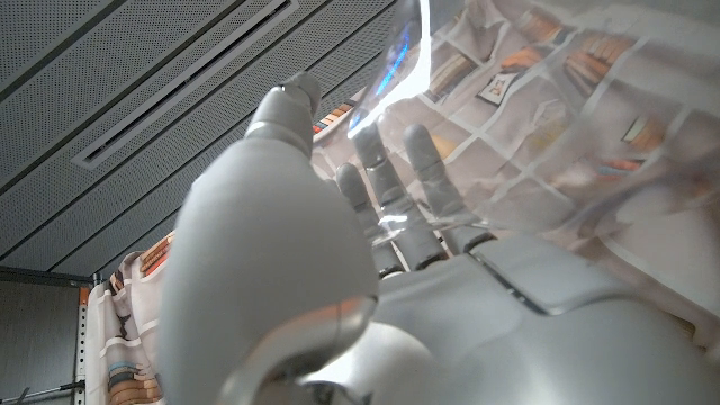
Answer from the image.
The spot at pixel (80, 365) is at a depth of 1.32 m.
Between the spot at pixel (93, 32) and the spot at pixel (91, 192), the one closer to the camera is the spot at pixel (93, 32).
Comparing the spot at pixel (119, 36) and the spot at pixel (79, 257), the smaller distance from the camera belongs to the spot at pixel (119, 36).
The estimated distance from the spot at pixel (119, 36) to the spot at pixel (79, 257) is 1.22 m.
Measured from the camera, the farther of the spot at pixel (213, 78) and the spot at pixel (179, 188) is the spot at pixel (179, 188).
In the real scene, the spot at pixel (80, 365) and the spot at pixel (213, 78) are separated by 1.54 m, point to point.
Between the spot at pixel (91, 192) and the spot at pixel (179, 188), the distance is 0.36 m.
